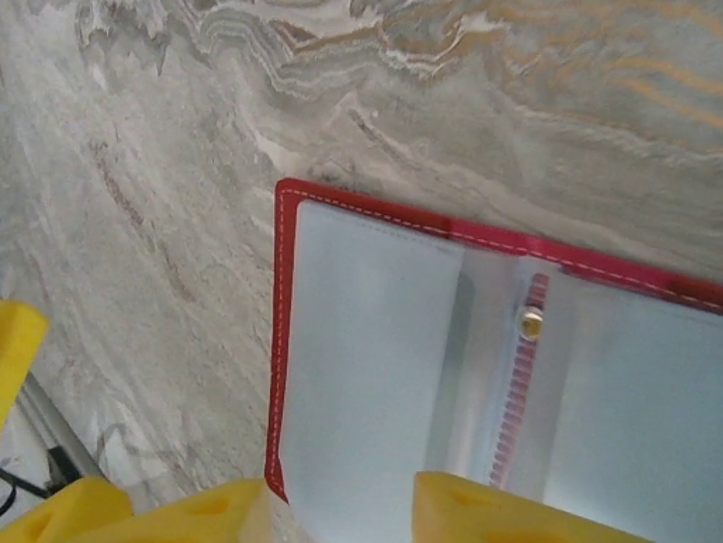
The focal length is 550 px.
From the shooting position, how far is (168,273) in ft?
0.764

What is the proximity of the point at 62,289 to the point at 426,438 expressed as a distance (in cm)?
32.7

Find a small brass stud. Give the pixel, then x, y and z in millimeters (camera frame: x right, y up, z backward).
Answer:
(530, 321), at (33, -10, -109)

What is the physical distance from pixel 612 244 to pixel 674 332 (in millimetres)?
18

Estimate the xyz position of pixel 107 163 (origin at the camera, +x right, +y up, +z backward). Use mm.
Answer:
(-126, 53, -267)

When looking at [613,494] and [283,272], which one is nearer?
[613,494]

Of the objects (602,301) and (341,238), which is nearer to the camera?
(602,301)

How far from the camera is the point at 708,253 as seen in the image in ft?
0.284

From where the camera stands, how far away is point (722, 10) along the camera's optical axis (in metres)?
0.082

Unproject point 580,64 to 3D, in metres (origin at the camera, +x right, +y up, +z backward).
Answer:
(0.037, 0.035, -0.097)

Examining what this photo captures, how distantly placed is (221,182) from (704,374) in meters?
0.152

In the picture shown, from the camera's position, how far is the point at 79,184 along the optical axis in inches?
11.94

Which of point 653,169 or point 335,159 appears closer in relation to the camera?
point 653,169

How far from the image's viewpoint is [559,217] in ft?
0.339

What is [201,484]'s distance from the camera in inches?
9.52

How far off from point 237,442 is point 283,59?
140 millimetres

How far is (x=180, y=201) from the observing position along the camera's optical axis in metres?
0.214

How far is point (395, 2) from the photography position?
0.124 m
